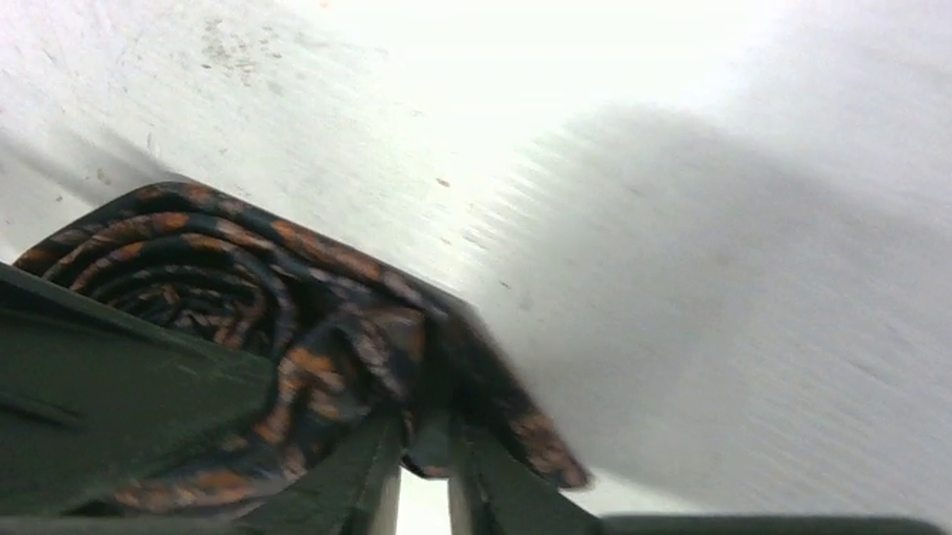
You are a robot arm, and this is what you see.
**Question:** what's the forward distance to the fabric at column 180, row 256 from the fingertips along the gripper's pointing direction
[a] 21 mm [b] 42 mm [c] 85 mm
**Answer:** a

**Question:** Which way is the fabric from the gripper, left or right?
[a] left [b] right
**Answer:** a

